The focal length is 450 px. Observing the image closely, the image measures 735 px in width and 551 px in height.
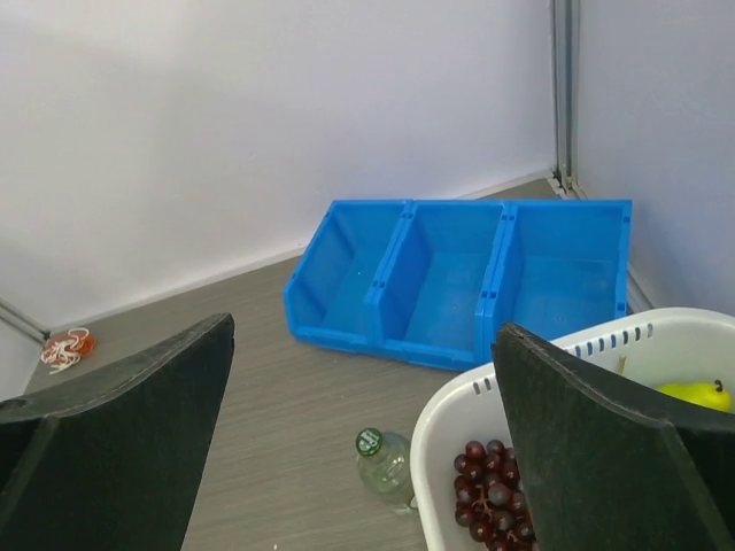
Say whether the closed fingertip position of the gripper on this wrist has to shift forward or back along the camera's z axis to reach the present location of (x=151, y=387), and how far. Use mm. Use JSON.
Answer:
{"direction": "back", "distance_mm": 55}

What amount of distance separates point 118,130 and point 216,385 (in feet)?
2.393

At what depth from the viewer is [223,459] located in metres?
0.653

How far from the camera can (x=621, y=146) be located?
609 millimetres

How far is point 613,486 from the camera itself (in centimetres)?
7.7

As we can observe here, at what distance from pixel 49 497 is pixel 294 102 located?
2.353 feet

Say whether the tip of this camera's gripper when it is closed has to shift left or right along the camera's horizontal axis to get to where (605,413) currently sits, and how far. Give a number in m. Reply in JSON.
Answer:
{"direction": "right", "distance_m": 0.045}

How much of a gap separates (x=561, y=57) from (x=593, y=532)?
0.744 meters

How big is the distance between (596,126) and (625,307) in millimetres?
319

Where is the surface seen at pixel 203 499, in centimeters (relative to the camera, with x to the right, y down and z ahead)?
(-23.0, 31.3, 61.9)

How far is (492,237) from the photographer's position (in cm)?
69.7

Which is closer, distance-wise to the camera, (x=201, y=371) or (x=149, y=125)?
(x=201, y=371)

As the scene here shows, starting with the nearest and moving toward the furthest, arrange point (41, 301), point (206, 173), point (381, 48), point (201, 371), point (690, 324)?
1. point (201, 371)
2. point (690, 324)
3. point (381, 48)
4. point (206, 173)
5. point (41, 301)

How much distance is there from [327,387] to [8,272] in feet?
2.394

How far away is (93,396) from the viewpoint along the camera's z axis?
0.265ft

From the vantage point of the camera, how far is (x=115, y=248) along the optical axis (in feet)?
2.897

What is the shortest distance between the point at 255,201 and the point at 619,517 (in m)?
0.822

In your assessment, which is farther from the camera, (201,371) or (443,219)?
(443,219)

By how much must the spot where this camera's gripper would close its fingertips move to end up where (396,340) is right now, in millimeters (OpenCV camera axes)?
(43, 78, 510)

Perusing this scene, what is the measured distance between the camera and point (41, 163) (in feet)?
2.432

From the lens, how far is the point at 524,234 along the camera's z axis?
2.201 ft

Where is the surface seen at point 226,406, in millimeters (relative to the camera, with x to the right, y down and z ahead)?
(-222, 206, 698)

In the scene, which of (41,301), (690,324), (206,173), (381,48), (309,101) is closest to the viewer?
(690,324)

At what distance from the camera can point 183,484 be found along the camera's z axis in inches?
4.38

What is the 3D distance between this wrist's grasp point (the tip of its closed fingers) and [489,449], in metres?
0.396

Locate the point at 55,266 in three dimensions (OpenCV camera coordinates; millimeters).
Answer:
(-636, -17, 903)

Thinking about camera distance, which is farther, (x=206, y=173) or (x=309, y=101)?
(x=206, y=173)
